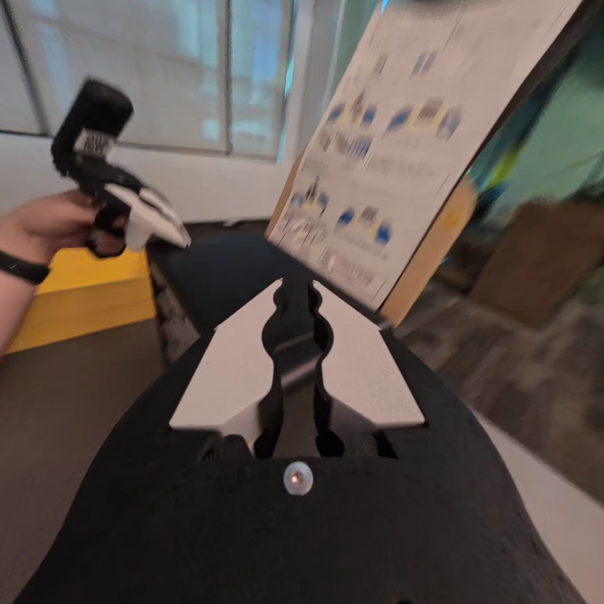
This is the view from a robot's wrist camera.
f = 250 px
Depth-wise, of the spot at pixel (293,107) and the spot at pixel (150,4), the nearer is the spot at pixel (150,4).
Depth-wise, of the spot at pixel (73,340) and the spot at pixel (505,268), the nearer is the spot at pixel (73,340).
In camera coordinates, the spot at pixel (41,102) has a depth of 1.90 m.
